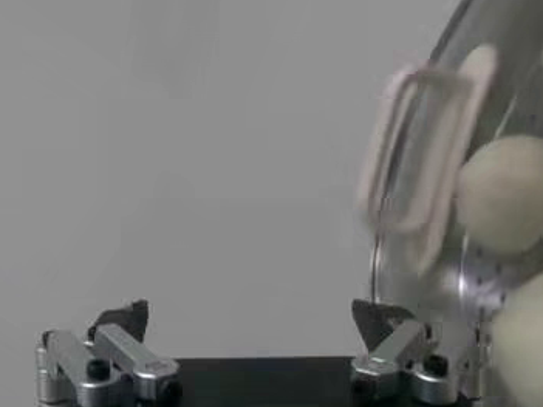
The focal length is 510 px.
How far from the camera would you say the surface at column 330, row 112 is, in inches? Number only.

22.8

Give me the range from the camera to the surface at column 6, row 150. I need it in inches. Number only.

21.5

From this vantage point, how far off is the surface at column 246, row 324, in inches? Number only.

23.4

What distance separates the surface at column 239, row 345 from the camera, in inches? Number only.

23.5

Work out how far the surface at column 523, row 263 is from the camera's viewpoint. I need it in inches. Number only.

13.5

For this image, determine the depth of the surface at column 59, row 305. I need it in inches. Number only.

22.4

